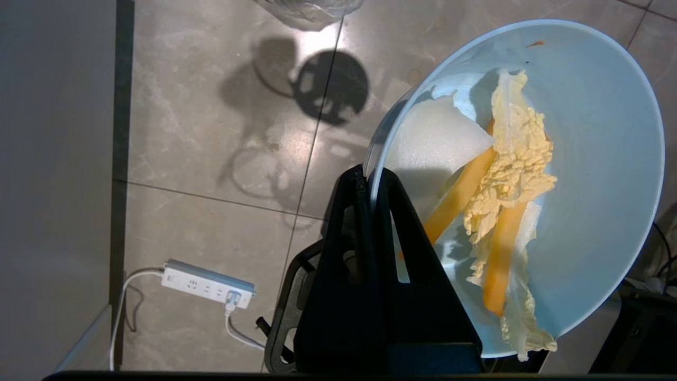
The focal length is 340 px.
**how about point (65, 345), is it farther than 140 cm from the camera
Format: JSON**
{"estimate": false}

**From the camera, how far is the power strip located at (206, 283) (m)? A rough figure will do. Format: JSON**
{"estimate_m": 0.83}

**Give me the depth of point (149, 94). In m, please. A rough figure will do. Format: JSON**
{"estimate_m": 0.69}

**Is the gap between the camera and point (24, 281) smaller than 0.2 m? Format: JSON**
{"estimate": false}

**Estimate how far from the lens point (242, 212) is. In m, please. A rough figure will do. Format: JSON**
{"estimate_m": 0.80}

